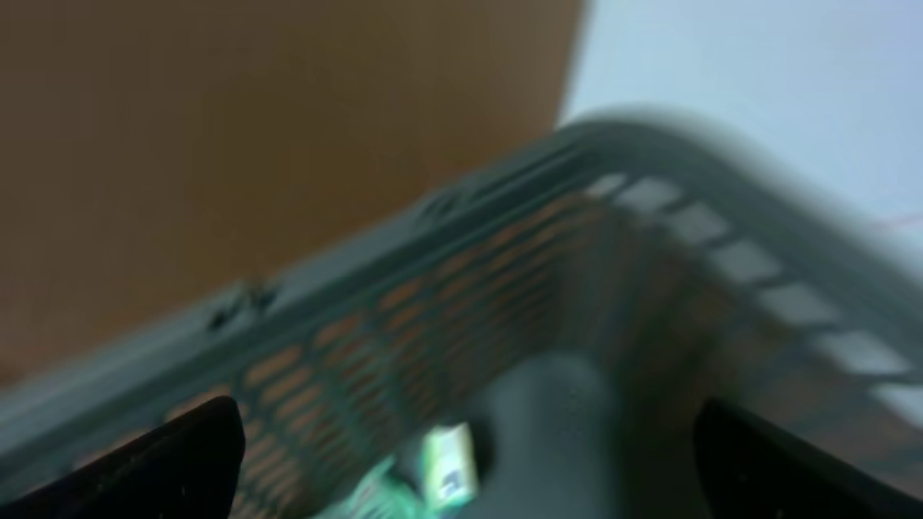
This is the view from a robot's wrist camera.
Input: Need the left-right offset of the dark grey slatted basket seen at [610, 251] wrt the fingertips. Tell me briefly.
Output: Best guess: 4.2 inches to the right.
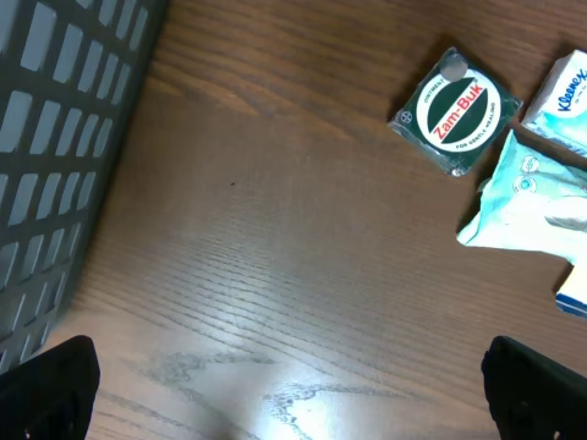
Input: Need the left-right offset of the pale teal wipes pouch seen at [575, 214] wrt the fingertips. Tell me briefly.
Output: Best guess: 7.4 inches to the right.
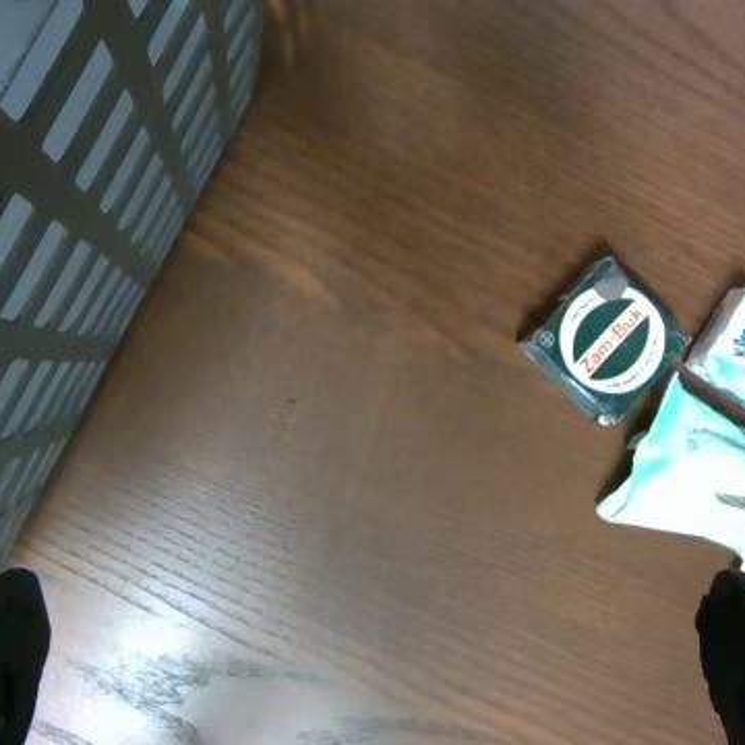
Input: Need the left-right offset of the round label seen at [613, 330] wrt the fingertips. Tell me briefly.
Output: Best guess: 4.9 inches to the right.
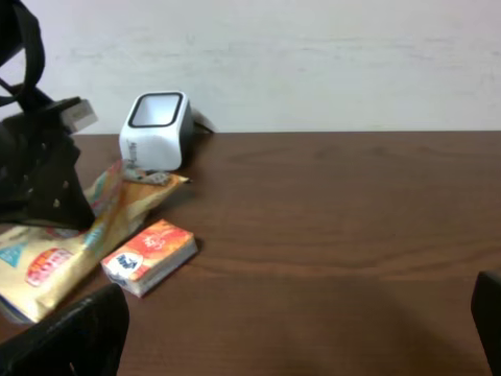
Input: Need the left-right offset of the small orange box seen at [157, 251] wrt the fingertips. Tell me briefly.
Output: Best guess: 5.0 inches to the left.
